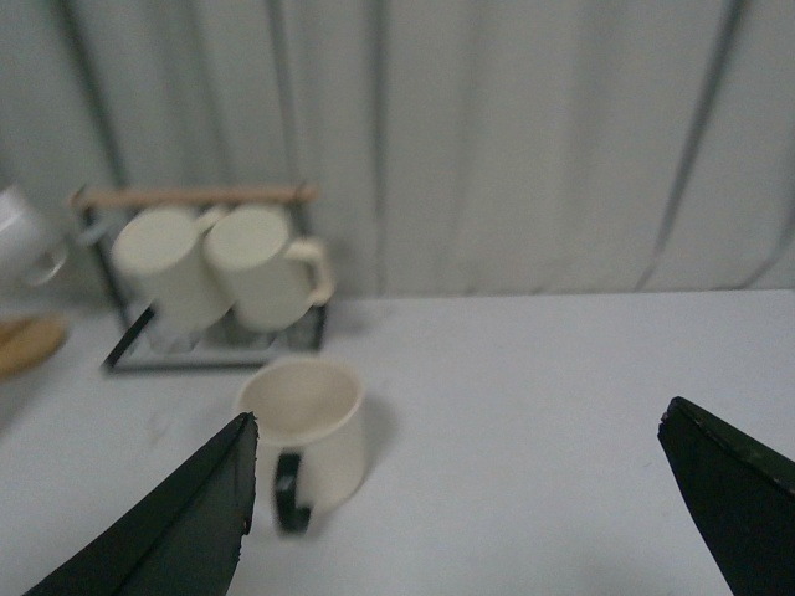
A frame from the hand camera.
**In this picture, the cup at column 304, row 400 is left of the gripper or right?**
left

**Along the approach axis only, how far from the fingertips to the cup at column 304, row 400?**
10.0 in

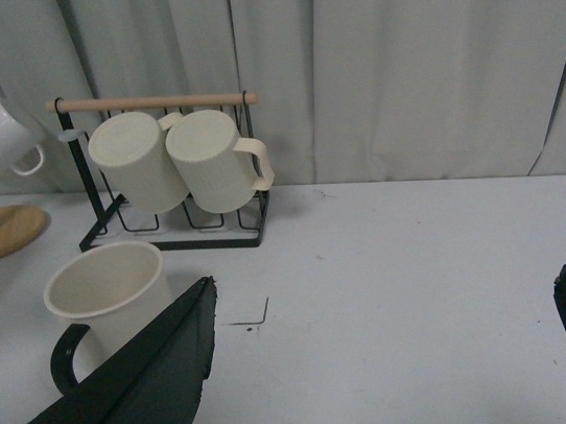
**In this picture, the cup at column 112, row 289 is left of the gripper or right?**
left

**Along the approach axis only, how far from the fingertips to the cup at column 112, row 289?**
8.9 in

